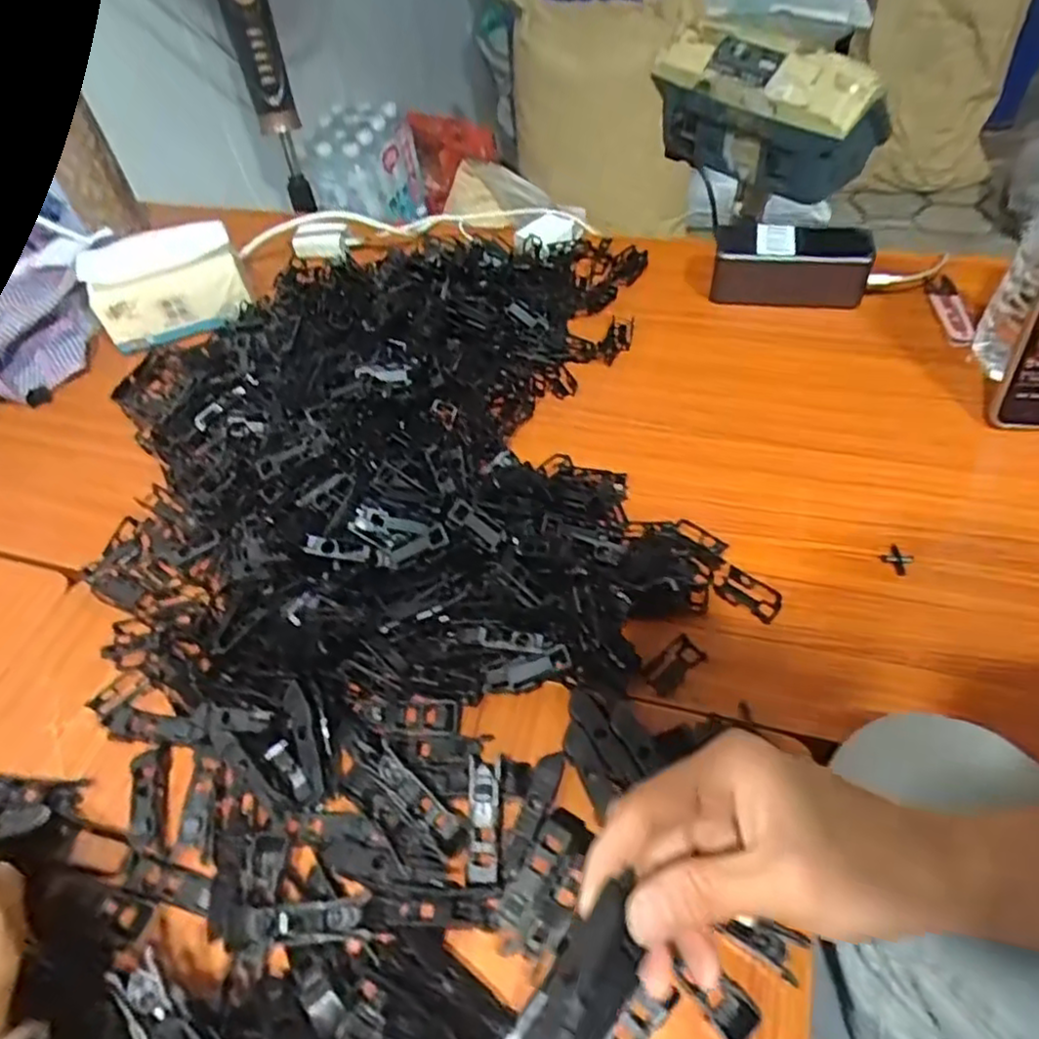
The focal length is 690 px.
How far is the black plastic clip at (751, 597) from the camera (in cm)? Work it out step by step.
Edges: (717, 576), (779, 611)
Actual size: about 4.5 cm
Size in pixels = sqrt((779 - 717)^2 + (611 - 576)^2) = 71 px
Distance = focal length * actual size / size in pixels = 690 * 4.5 / 71 = 43.7 cm
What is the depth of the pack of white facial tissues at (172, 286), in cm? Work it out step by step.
Edges: (89, 305), (236, 260)
Actual size: about 14.3 cm
Size in pixels = sqrt((236 - 89)^2 + (305 - 260)^2) = 154 px
Distance = focal length * actual size / size in pixels = 690 * 14.3 / 154 = 64.1 cm
